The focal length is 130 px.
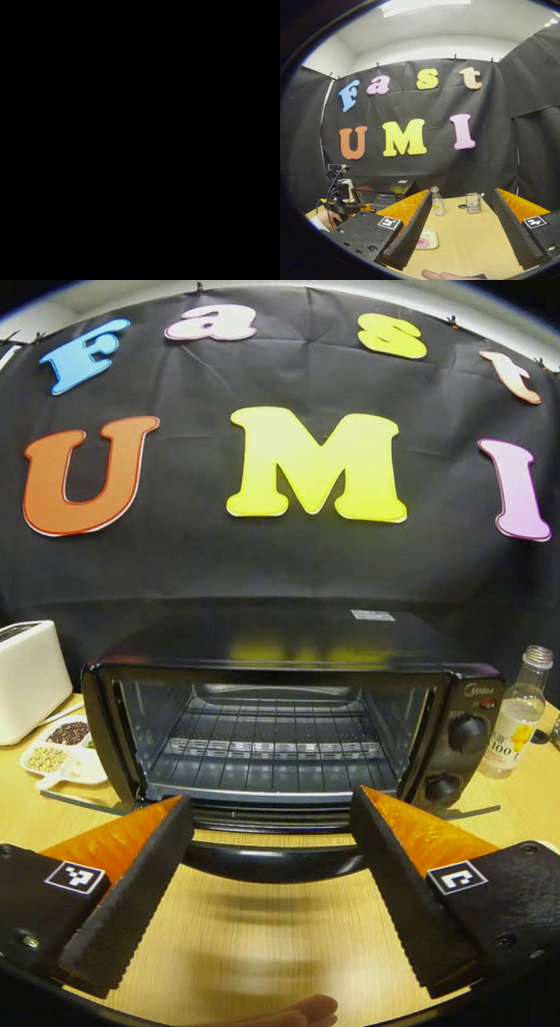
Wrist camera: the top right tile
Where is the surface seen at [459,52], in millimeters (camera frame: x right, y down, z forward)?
(336, -1134, 1044)

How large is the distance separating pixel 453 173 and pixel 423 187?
26.8cm

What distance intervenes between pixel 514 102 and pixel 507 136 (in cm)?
34.1

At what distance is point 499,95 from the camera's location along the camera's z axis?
876mm

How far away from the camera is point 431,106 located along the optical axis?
3.221 feet

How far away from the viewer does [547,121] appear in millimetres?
459

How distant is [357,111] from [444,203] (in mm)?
1098

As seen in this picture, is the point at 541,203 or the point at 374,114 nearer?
the point at 541,203

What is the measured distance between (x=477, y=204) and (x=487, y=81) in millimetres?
1109

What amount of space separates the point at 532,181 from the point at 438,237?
78.0 cm

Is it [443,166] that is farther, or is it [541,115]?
[443,166]

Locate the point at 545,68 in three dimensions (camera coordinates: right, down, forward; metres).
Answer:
(0.740, -0.573, 0.362)

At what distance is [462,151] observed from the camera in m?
0.900

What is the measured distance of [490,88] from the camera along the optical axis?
896 mm

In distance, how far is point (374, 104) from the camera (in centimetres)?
105.1

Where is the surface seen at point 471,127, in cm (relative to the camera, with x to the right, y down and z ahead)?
(38.7, -10.9, 89.7)

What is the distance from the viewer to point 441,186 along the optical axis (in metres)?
0.898

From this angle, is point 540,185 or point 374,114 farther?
point 374,114

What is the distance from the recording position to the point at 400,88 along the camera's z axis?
103.7 centimetres

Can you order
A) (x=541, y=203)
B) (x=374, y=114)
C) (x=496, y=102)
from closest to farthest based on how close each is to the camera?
(x=541, y=203)
(x=496, y=102)
(x=374, y=114)

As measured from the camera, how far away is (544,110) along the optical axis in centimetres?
47.4

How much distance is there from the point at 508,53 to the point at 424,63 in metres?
0.841

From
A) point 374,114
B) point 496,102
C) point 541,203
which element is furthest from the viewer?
point 374,114
